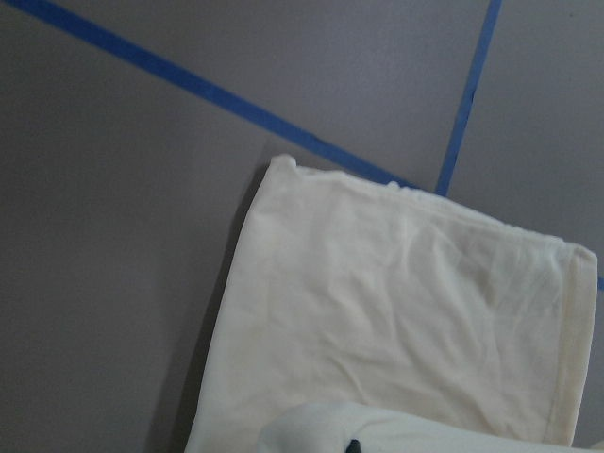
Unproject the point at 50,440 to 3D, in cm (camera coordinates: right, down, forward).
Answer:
(-12.4, 10.4, 21.5)

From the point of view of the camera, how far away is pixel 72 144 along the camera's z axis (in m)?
0.21

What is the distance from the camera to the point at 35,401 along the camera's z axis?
21.2 centimetres

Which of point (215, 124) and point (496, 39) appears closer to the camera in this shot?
point (215, 124)

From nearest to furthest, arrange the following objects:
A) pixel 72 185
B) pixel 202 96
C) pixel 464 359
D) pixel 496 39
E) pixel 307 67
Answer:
1. pixel 72 185
2. pixel 202 96
3. pixel 307 67
4. pixel 464 359
5. pixel 496 39

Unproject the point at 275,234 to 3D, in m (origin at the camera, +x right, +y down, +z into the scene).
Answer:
(-0.016, 0.003, 0.249)

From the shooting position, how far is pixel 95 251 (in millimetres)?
220

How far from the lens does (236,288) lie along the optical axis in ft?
0.80

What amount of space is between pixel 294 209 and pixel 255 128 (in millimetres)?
51

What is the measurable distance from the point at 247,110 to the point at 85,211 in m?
0.10

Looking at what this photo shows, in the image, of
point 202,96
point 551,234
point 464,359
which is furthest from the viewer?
point 551,234

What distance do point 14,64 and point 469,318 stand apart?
0.984 feet

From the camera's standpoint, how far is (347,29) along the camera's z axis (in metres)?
0.27

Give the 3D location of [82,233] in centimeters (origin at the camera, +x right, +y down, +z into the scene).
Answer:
(-10.9, 0.2, 21.8)

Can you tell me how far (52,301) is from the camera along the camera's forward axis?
0.700ft

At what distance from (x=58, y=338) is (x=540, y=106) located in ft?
1.17

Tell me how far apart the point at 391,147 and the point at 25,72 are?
20.5 centimetres

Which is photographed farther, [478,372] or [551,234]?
[551,234]

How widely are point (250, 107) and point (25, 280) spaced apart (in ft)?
0.47

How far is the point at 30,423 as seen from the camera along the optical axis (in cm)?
21.2

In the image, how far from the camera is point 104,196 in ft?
0.73

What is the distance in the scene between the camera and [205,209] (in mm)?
240

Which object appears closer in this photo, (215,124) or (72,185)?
(72,185)
